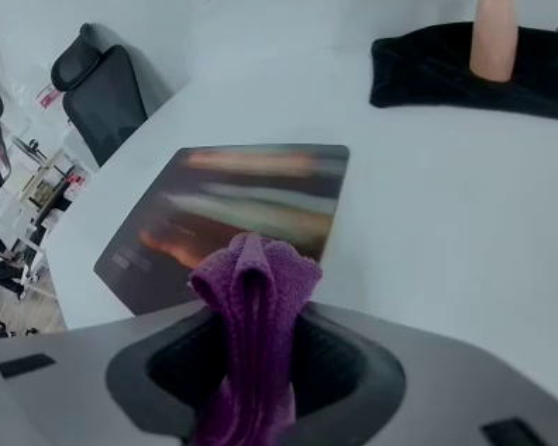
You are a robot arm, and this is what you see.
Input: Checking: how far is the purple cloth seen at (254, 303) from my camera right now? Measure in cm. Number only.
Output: 8.4
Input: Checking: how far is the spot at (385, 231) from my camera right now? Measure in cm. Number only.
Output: 13.5
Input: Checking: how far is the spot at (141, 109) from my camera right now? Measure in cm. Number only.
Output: 60.0
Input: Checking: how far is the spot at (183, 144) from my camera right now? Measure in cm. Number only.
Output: 29.5
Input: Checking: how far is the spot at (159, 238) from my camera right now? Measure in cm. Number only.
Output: 19.4
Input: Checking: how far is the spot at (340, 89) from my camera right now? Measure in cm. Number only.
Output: 24.1
